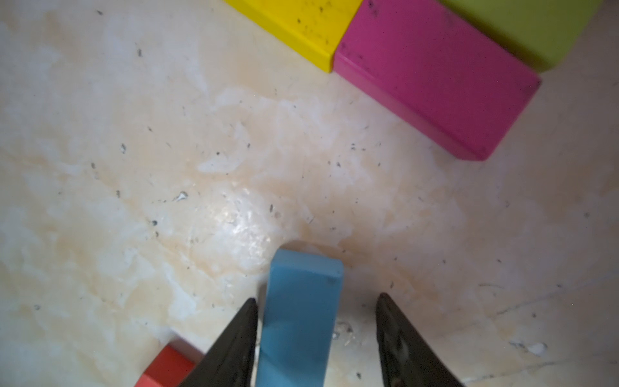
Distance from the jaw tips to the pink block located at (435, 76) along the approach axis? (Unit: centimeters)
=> 1.5 centimeters.
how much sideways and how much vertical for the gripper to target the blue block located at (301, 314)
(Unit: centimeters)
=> Left 0.4 centimeters, then up 1.1 centimeters.
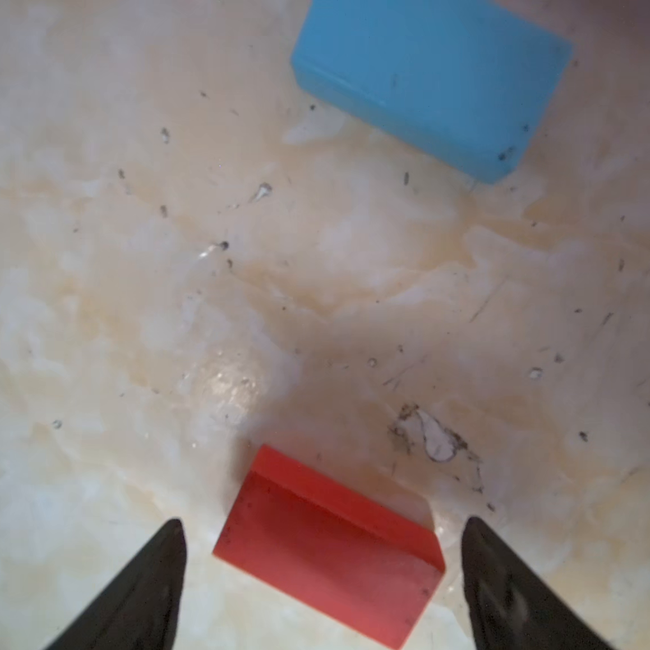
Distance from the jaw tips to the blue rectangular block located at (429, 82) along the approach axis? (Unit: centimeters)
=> 3.7 centimeters.
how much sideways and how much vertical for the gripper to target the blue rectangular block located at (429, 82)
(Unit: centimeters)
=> Right 2.5 centimeters, then up 9.7 centimeters.
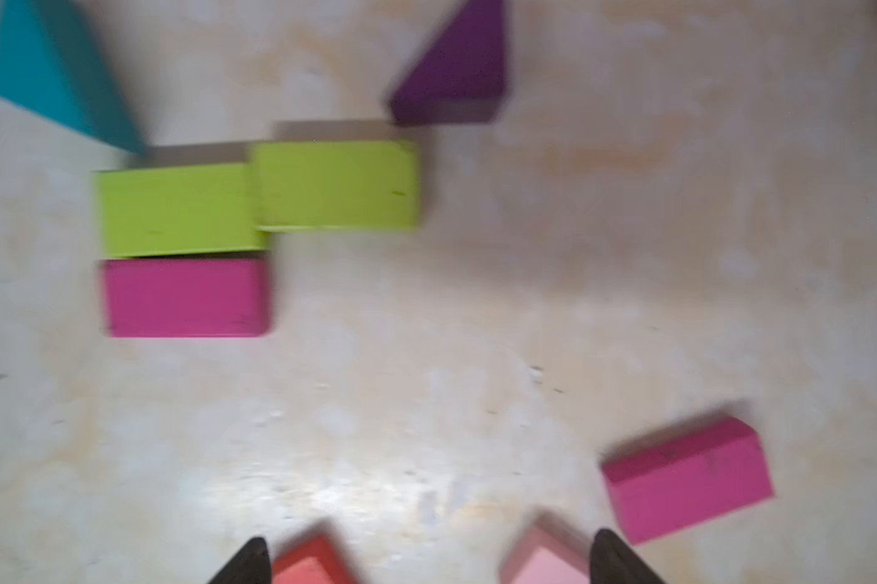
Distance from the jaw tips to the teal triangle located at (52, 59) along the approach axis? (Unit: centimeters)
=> 9.7 centimeters.
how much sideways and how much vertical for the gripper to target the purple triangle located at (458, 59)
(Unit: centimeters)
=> Right 1.0 centimeters, then up 9.9 centimeters.
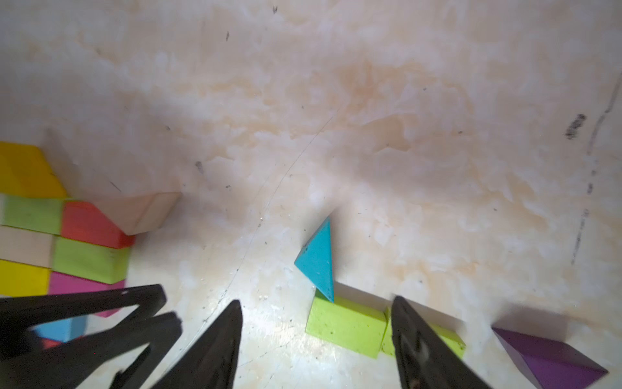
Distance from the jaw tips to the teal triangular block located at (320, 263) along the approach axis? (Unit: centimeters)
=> 6.0 centimeters.
